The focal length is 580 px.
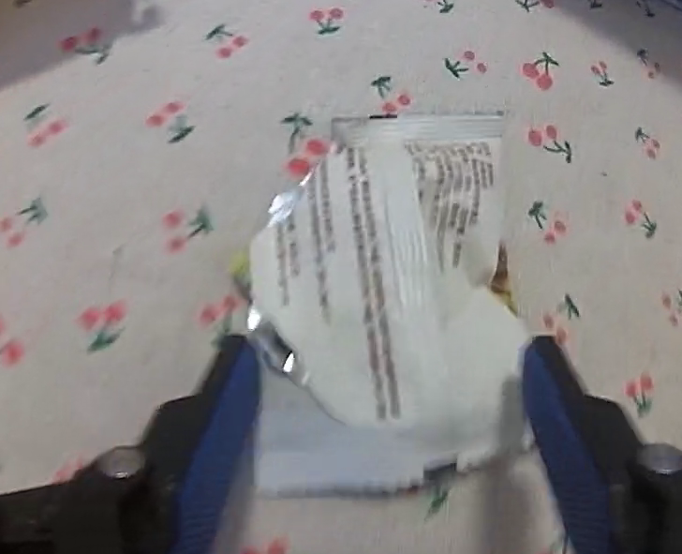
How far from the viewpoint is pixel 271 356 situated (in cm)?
13.7

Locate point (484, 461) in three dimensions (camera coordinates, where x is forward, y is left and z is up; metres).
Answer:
(0.141, -0.036, -0.049)

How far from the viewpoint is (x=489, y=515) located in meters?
0.137

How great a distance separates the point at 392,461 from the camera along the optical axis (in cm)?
12.5

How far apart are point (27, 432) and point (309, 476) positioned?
0.069m

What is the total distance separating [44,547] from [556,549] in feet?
0.411

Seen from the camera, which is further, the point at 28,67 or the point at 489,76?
the point at 489,76

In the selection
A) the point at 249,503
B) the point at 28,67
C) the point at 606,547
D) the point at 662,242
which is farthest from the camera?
the point at 662,242

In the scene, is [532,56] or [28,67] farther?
[532,56]

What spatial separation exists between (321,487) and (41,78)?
13.8cm

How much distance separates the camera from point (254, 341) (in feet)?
0.455

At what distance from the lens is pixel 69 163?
0.470ft

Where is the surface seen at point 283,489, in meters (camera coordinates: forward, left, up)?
(0.130, 0.014, -0.051)

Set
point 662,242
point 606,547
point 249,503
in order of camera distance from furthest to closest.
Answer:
1. point 662,242
2. point 249,503
3. point 606,547

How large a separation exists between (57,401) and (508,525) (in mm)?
116

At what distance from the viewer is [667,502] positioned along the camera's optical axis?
0.067 meters

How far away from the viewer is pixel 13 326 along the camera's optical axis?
12.8 centimetres

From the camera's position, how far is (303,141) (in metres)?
0.159

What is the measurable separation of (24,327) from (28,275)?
0.045 ft

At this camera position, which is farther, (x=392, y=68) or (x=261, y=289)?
(x=392, y=68)

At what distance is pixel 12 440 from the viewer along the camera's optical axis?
4.74 inches

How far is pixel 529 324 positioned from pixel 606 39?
0.125m

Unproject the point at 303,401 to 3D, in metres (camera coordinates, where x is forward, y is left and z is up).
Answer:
(0.134, 0.009, -0.029)
